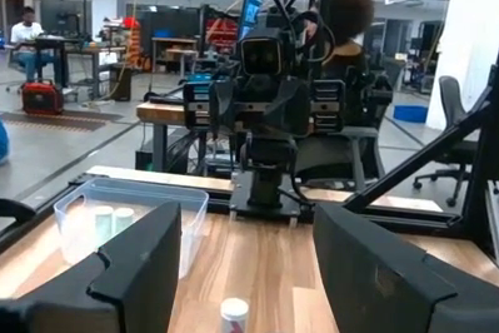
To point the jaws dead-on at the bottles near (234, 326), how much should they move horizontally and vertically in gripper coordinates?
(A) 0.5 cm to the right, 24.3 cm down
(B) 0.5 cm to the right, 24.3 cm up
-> (A)
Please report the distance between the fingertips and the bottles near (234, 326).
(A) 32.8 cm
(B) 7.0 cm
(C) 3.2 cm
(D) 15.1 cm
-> (A)
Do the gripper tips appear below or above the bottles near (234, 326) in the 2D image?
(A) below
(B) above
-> (B)
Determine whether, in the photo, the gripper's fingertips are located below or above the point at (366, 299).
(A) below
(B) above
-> (B)
